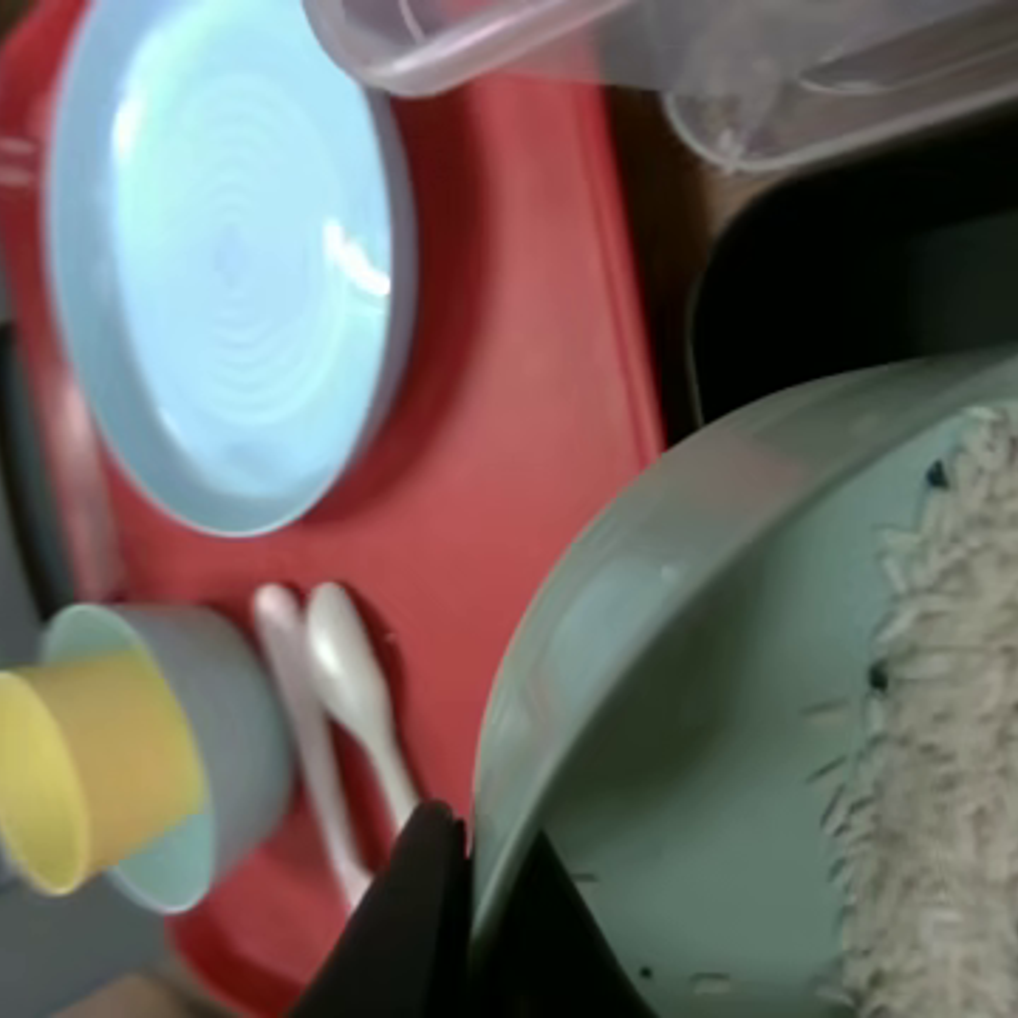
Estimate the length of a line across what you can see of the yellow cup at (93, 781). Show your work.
True size ≈ 6.4 cm
Endpoints: (55, 665), (120, 861)
Size in the image = √((120 - 55)² + (861 - 665)²) = 206 px
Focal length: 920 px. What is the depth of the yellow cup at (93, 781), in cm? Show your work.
Depth = focal length · true size / size in the image = 920 · 6.4 / 206 = 28.6 cm
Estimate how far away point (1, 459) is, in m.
0.399
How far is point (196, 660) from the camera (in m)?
0.317
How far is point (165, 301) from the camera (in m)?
0.333
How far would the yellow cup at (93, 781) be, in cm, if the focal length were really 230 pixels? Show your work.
Depth = focal length · true size / size in the image = 230 · 6.4 / 206 = 7.1 cm
